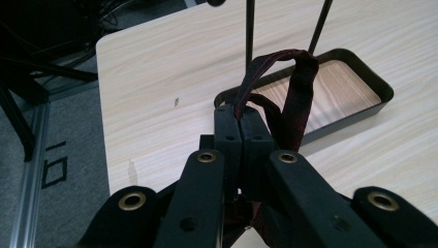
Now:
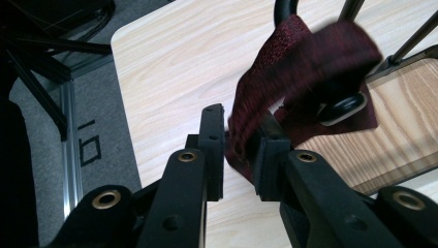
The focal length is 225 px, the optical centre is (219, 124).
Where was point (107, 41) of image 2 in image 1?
[92, 70]
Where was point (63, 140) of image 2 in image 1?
[27, 160]
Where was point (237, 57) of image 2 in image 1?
[199, 58]
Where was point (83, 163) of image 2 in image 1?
[44, 185]
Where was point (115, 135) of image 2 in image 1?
[85, 157]
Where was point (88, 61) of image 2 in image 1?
[69, 86]
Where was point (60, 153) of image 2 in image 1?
[20, 174]
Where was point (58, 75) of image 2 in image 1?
[35, 97]
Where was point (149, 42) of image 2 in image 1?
[129, 46]
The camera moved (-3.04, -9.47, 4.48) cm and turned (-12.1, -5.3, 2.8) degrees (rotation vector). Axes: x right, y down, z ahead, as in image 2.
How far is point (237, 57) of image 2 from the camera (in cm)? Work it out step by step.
Match in image 1: (199, 58)
Lens distortion: small
With the camera's turn undone = (199, 58) rotated by (12.1, 5.3, -2.8) degrees = (214, 3)
Disparity in y = 3 - 57 = -54 px
Pixels from centre = 3 - 124 = -121 px
Depth = (focal length * move down - pixels from centre * move ahead) / disparity = (225 * (-9.47) - (-121) * 4.48) / (-54) = (-2130.75 - (-542.08)) / (-54) = -1588.67 / (-54) = 29.4 cm
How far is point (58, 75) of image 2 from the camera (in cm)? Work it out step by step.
Match in image 1: (35, 97)
Lens distortion: small
With the camera's turn undone = (35, 97) rotated by (12.1, 5.3, -2.8) degrees = (58, 59)
Disparity in y = 59 - 75 = -16 px
Pixels from centre = 59 - 124 = -65 px
Depth = (focal length * move down - pixels from centre * move ahead) / disparity = (225 * (-9.47) - (-65) * 4.48) / (-16) = (-2130.75 - (-291.2)) / (-16) = -1839.55 / (-16) = 115.0 cm
